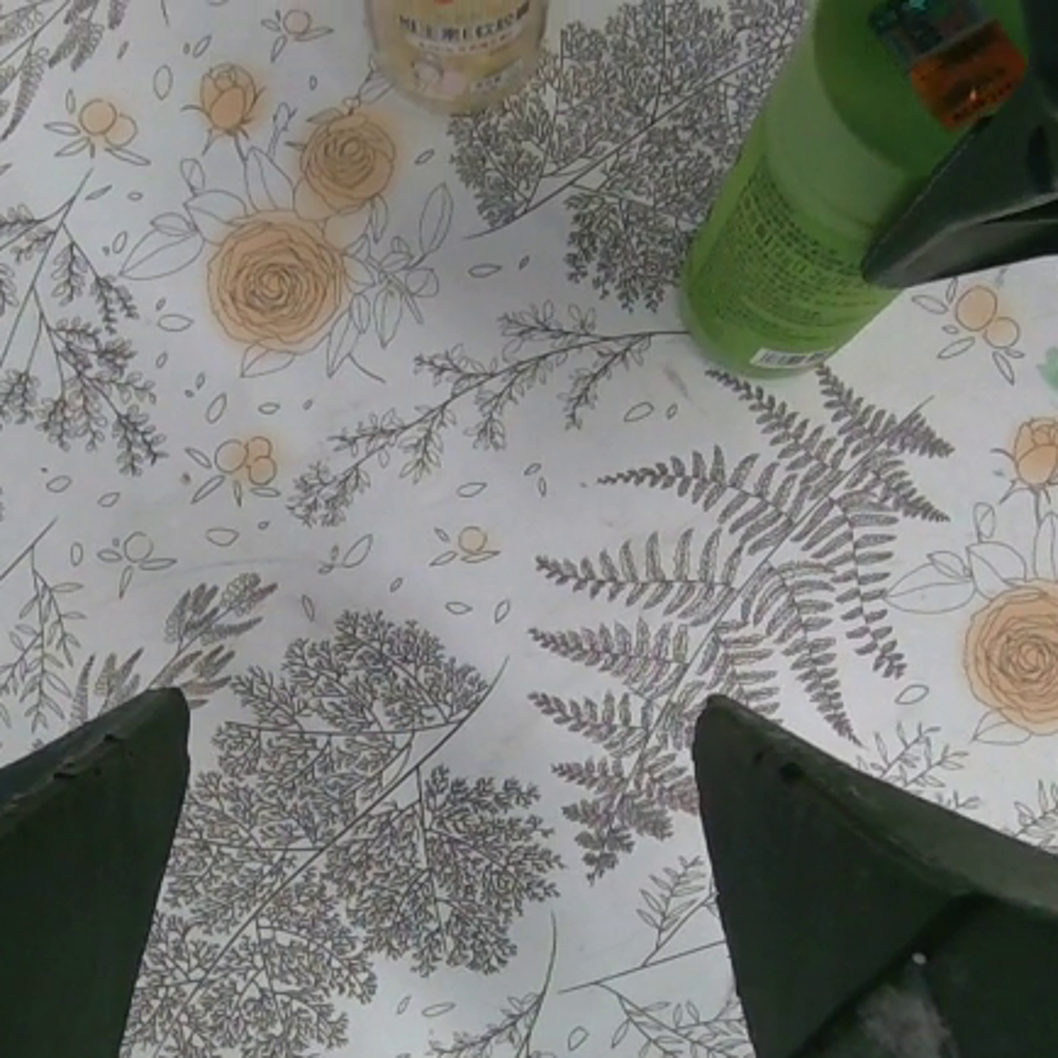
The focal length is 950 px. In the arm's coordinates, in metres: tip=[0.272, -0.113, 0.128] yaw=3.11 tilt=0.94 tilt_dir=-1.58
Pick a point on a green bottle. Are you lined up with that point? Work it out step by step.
Green bottle: at (886, 79)
Where the gripper would land if lowered vertically: (452, 694)
Gap right in the picture ≈ 0.075 m
Gap up in the picture ≈ 0.108 m
Picture right, in the arm's axes = (cos(yaw), sin(yaw)) = (cos(3.11), sin(3.11)) = (-1.000, 0.032)
Picture up, in the arm's axes = (-sin(yaw), cos(yaw)) = (-0.032, -1.000)
Move = gap right × picture right + gap up × picture up = 0.075 × (-1.000, 0.032) + 0.108 × (-0.032, -1.000) = (-0.078, -0.106) m
Goal = tip + move = (0.272, -0.113) + (-0.078, -0.106) = (0.194, -0.219) m
Length of the move = √((-0.078)² + (-0.106)²) = 0.132 m
Lined up (within 0.02 m)? 0.132 ≥ 0.02, so no
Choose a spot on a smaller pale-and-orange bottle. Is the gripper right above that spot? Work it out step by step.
Smaller pale-and-orange bottle: at (457, 54)
Where the gripper would land if lowered vertically: (452, 694)
Gap right in the picture ≈ 0.000 m
Gap up in the picture ≈ 0.163 m
Picture right, in the arm's axes = (cos(yaw), sin(yaw)) = (cos(3.11), sin(3.11)) = (-1.000, 0.032)
Picture up, in the arm's axes = (-sin(yaw), cos(yaw)) = (-0.032, -1.000)
Move = gap right × picture right + gap up × picture up = 0.000 × (-1.000, 0.032) + 0.163 × (-0.032, -1.000) = (-0.005, -0.163) m
Goal = tip + move = (0.272, -0.113) + (-0.005, -0.163) = (0.267, -0.276) m
Length of the move = √((-0.005)² + (-0.163)²) = 0.163 m
Lined up (within 0.02 m)? 0.163 ≥ 0.02, so no
